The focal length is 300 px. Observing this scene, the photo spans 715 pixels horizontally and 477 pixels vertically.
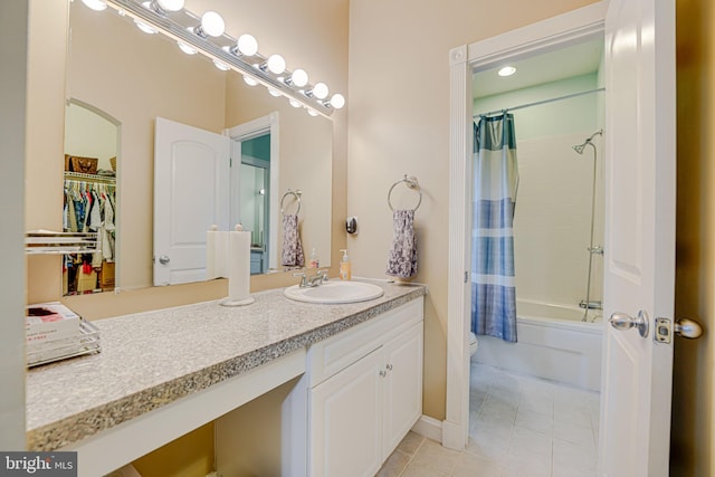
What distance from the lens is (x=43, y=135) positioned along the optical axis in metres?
0.87

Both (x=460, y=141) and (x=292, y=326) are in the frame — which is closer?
(x=292, y=326)

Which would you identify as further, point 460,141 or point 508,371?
point 508,371

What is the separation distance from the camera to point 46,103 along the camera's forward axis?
880 mm

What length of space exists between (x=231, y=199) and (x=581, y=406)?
2.58m

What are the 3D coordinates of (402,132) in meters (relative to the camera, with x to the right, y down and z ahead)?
(0.28, -0.66, 1.86)

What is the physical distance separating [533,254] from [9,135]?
11.4 feet

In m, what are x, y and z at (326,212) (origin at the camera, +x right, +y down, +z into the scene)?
(-0.20, -0.17, 1.95)

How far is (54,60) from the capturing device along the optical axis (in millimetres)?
902

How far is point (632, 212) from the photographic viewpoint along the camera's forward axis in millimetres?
899

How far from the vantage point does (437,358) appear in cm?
175

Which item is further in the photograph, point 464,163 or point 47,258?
point 464,163

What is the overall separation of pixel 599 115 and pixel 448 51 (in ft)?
6.30

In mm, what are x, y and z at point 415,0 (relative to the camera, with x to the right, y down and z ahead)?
(350, -1448, 1823)

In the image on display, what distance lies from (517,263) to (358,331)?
8.28 ft

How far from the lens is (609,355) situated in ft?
3.93

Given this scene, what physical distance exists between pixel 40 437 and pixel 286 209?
1329mm

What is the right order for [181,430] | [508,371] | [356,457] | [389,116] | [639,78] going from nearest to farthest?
[181,430], [639,78], [356,457], [389,116], [508,371]

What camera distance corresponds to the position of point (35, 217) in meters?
0.85

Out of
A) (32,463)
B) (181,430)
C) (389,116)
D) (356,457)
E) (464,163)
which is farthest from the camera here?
(389,116)

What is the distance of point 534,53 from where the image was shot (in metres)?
1.51

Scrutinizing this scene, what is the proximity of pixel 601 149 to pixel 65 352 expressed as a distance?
11.9 feet

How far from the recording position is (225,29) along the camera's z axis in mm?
1343
